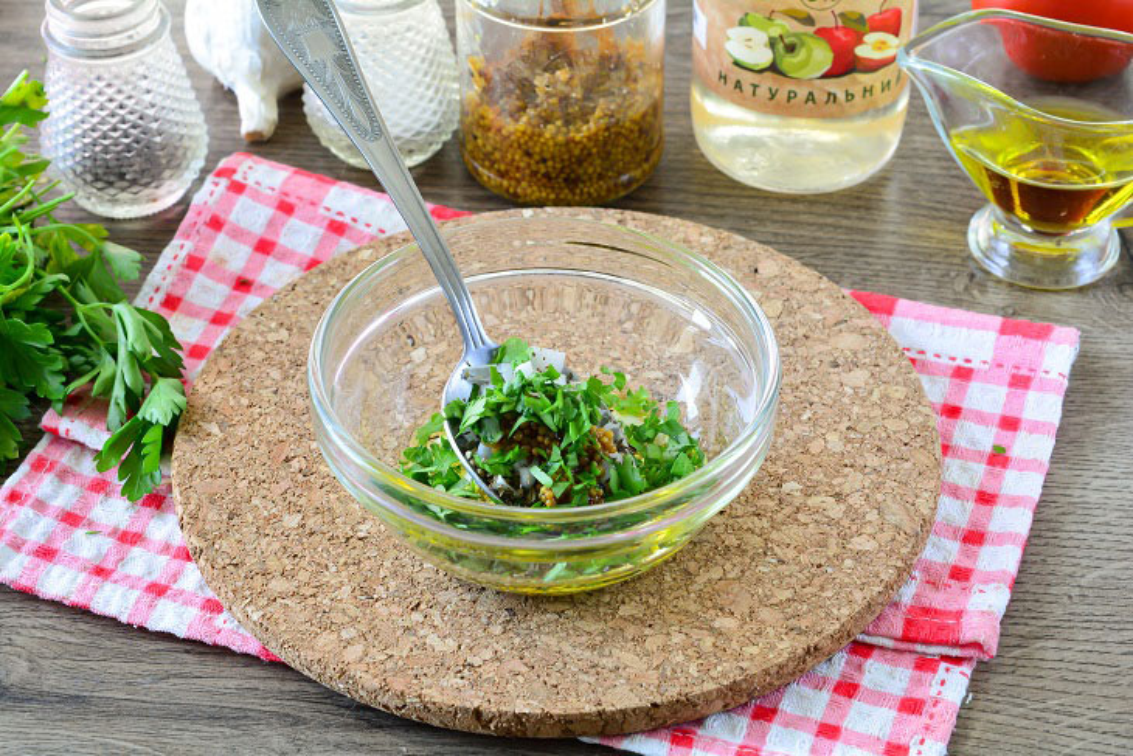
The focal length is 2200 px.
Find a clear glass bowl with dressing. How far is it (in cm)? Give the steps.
Position in the image: (596, 332)
Endpoints: (312, 402), (778, 374)
Size in pixels = sqrt((778 - 312)^2 + (402 - 374)^2) = 467 px
Real size: about 12.6 cm
Depth = focal length * real size / size in pixels = 2200 * 12.6 / 467 = 59.4 cm
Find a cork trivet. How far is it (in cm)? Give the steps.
Position in the image: (596, 638)
Endpoints: (193, 551), (932, 508)
Size in pixels = sqrt((932 - 193)^2 + (551 - 508)^2) = 740 px
Real size: about 18.7 cm
Depth = focal length * real size / size in pixels = 2200 * 18.7 / 740 = 55.6 cm
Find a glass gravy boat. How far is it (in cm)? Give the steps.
Position in the image: (1034, 138)
Endpoints: (990, 11), (1084, 284)
Size in pixels = sqrt((1084 - 990)^2 + (284 - 11)^2) = 289 px
Real size: about 8.5 cm
Depth = focal length * real size / size in pixels = 2200 * 8.5 / 289 = 64.7 cm
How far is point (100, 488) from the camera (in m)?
0.592
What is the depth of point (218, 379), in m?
0.613
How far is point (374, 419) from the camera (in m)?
0.595
